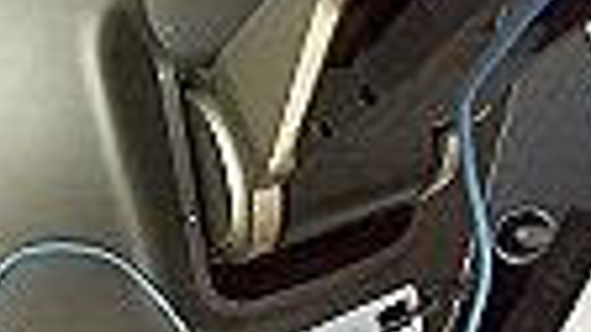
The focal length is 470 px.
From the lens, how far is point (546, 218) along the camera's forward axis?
1042mm

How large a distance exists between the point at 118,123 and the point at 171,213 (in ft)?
0.220

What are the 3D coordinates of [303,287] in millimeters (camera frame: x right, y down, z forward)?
(6, 91, 353)

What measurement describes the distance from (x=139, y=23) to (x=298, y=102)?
0.397 ft

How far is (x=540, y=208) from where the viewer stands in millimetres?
1192

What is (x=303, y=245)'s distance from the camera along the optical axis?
1.356 ft

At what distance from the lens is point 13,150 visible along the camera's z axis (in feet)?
0.885

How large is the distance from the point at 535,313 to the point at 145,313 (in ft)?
2.665

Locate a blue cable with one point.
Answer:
(472,197)

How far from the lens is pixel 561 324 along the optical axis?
2.812 feet

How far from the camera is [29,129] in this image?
275 millimetres

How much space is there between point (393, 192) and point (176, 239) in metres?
0.149

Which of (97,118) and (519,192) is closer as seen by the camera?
(97,118)

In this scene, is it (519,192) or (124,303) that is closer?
(124,303)

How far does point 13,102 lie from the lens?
27.0 cm

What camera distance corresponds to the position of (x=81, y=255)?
28.8 centimetres

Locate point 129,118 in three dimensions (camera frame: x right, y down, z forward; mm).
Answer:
(-106, -30, 296)
